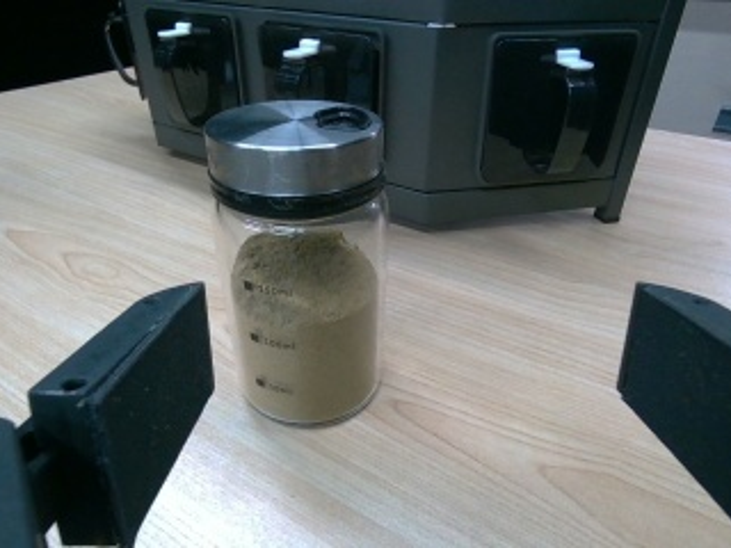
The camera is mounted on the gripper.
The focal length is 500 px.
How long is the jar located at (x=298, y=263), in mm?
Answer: 119 mm.
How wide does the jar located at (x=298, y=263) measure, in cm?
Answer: 5.3 cm.
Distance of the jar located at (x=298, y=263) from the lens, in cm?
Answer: 15.9 cm.
